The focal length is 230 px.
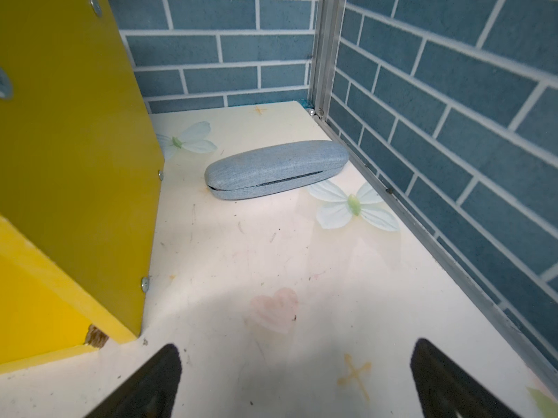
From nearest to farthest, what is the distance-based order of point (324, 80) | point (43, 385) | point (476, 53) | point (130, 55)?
point (43, 385)
point (476, 53)
point (130, 55)
point (324, 80)

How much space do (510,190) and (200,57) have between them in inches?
16.55

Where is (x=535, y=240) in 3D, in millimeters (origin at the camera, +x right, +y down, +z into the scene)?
(222, 26, 190)

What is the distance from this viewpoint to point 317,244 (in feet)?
0.712

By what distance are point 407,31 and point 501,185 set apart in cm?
18.9

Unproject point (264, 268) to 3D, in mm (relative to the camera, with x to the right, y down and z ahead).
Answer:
(-12, 48, 197)

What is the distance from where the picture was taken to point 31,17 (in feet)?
0.359

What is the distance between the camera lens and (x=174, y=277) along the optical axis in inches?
7.37

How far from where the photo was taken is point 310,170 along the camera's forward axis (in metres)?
0.256

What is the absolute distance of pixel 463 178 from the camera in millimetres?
239

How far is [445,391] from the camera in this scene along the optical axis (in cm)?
6.8

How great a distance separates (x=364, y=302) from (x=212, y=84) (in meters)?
0.388

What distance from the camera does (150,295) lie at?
0.177 meters

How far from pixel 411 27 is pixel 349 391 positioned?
33.9 cm

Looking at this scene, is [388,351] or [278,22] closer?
[388,351]

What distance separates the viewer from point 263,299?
179 mm

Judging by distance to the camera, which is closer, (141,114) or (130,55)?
(141,114)
